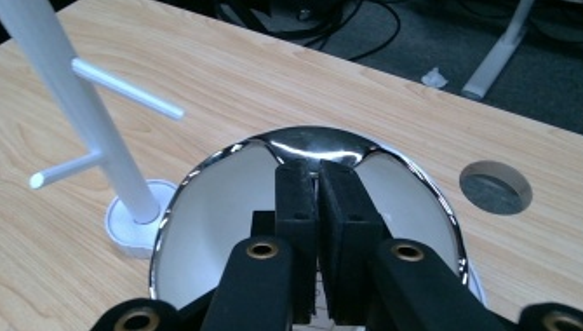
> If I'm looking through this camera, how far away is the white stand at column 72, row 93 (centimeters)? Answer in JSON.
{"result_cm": 17.7}
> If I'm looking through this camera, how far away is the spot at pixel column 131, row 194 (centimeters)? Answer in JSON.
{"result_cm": 23.7}
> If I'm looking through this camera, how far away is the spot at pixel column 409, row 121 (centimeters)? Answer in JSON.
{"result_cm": 32.8}
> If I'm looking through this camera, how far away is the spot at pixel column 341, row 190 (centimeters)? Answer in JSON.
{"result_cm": 9.2}
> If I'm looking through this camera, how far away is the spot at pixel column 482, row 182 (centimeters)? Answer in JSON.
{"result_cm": 30.1}
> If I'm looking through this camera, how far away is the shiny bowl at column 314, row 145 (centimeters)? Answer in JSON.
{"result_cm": 15.7}
